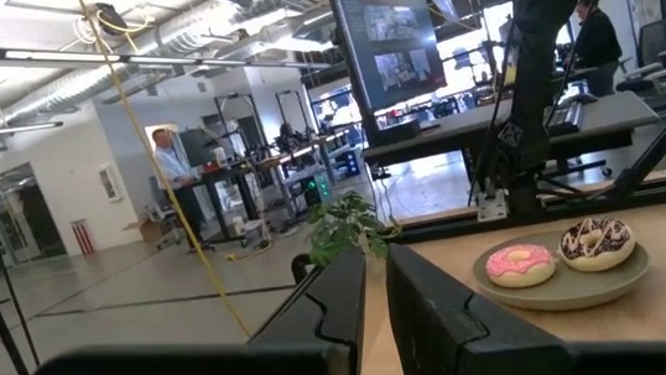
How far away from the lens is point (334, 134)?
17.134ft

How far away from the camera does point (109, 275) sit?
4459mm

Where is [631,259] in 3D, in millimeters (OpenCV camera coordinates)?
(349, 84, 463)

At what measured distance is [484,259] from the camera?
1.861 ft

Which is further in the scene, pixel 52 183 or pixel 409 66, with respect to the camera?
pixel 52 183

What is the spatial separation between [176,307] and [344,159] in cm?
286.1

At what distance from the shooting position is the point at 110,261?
4.974 meters

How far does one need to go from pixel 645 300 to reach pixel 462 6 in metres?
4.961

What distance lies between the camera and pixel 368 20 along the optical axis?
4.174 ft

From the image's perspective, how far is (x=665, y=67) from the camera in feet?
10.547

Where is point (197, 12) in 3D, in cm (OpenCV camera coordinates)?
(-154.9, -199.6, 454.2)

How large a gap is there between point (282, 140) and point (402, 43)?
3883mm

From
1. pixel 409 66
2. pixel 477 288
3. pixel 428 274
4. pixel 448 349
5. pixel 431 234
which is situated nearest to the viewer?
pixel 448 349

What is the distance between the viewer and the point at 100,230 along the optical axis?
18.318ft

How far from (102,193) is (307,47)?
3460 millimetres

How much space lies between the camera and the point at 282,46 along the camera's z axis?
5284 mm

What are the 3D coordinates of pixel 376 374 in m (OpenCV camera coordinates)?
(0.046, 0.195, 0.418)

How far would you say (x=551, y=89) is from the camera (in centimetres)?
62.5

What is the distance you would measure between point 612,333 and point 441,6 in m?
4.795

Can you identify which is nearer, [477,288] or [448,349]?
[448,349]

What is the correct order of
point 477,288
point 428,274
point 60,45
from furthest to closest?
point 60,45, point 477,288, point 428,274

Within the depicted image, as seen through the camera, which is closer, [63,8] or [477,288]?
[477,288]

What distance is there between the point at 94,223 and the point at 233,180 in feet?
7.720
